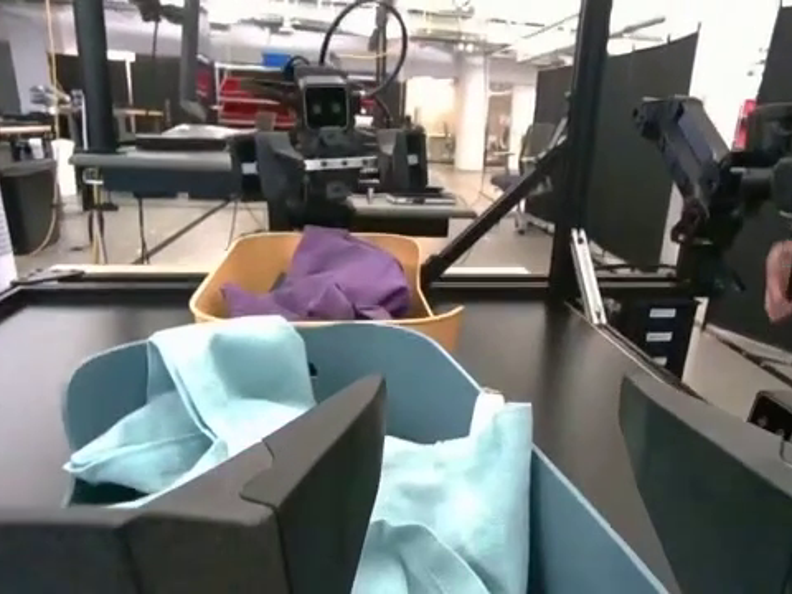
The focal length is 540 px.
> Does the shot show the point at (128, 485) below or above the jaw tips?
In the shot, the point at (128, 485) is below the jaw tips.
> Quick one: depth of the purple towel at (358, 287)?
Approximately 17.0 inches.
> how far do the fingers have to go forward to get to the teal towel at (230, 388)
Around 5.9 inches to go.
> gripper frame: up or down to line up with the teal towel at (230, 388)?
For pointing at the teal towel at (230, 388), the required vertical shift in the end effector's frame is down.
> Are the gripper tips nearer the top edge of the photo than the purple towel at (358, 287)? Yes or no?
No.
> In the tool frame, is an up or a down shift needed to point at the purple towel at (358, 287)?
For pointing at the purple towel at (358, 287), the required vertical shift in gripper coordinates is down.
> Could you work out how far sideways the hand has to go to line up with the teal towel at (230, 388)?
For the teal towel at (230, 388): 5.1 inches to the left.
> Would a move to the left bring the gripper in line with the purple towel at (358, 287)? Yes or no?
Yes
